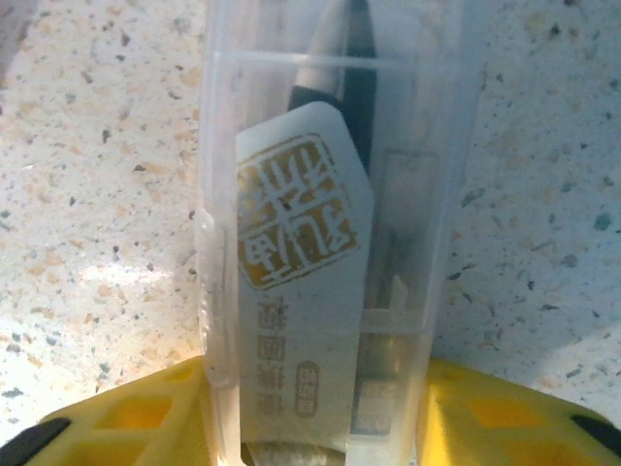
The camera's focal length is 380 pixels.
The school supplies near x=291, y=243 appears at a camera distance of 6.5 centimeters.
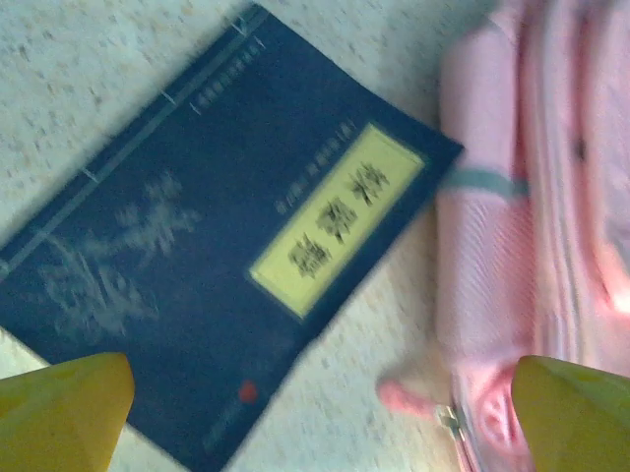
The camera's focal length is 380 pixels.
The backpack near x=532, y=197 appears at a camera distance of 18.6 centimeters.
